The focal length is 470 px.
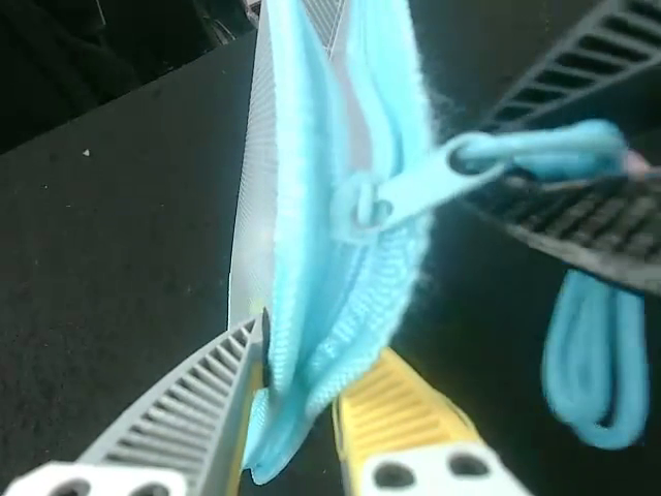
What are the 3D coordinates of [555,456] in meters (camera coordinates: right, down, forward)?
(0.102, 0.093, 0.212)

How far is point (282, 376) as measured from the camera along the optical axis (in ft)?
0.37

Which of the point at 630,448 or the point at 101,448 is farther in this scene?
the point at 630,448

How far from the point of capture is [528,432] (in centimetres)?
22.1

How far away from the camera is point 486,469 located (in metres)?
0.08

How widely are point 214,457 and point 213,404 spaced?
0.044 feet

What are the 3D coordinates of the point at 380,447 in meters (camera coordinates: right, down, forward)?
(0.009, 0.035, 0.083)

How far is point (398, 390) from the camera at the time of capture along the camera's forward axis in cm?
9.8

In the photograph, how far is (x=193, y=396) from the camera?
9.6 centimetres

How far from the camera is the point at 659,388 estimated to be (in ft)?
0.70

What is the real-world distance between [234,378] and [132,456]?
26 mm

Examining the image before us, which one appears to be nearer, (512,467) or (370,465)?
(370,465)

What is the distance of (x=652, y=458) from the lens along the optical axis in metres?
0.20

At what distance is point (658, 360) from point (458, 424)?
18.6 cm

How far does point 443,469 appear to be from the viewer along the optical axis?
0.07m

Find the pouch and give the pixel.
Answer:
[310,186]

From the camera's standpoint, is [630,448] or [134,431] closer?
[134,431]

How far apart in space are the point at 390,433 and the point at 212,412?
3.6 centimetres
